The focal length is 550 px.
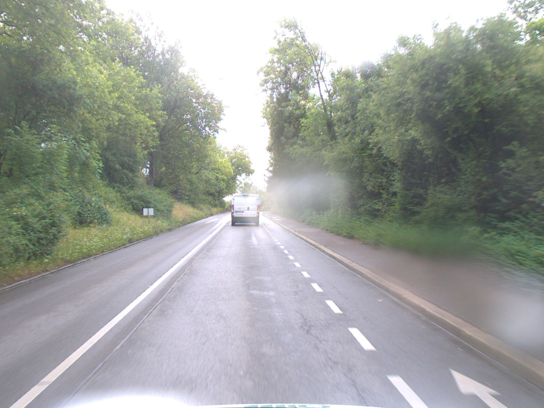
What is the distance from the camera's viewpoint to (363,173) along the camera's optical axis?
23107mm

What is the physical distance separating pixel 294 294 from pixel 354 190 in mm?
15959

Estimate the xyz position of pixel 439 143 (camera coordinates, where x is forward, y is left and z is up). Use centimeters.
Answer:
(1208, -365, 126)

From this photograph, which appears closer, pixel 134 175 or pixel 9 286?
pixel 9 286

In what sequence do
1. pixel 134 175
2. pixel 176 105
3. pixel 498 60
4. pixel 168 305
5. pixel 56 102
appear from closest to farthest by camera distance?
pixel 168 305, pixel 498 60, pixel 56 102, pixel 134 175, pixel 176 105

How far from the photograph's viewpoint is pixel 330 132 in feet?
103

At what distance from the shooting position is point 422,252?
1312 centimetres

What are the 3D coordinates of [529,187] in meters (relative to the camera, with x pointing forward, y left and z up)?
(10.55, -4.89, 0.30)

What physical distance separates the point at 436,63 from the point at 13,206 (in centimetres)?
1066

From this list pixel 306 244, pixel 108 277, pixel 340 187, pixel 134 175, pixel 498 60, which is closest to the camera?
pixel 498 60

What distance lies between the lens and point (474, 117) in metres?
10.4

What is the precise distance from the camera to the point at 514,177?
10803 millimetres

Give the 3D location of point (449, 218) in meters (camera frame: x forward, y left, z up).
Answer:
(13.38, -4.28, -0.33)

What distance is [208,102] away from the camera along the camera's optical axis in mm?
55546

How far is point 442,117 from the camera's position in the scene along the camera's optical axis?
12.6 meters

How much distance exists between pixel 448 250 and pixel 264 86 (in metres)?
39.0

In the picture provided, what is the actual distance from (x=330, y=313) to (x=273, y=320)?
0.89 meters

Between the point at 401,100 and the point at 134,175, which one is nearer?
the point at 401,100

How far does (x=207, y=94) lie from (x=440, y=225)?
129ft

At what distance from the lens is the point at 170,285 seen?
10.6 metres

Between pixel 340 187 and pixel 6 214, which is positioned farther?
pixel 340 187

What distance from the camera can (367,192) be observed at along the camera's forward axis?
78.1 ft

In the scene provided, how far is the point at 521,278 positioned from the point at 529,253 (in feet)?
2.57
